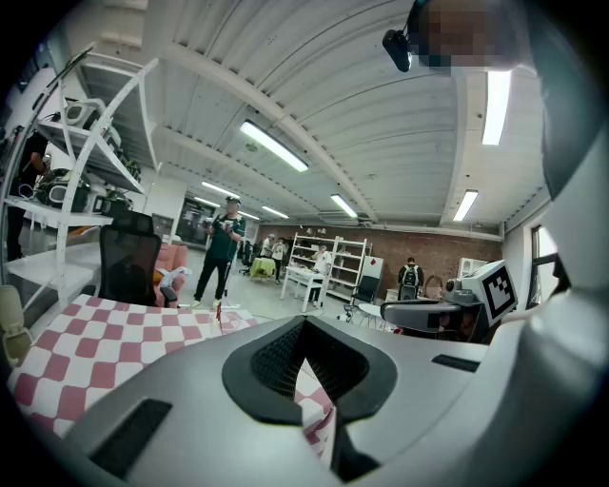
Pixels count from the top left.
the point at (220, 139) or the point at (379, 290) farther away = The point at (379, 290)
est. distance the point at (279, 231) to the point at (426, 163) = 517 cm
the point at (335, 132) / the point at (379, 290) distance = 412 cm
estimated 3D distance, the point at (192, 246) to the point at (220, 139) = 437 cm
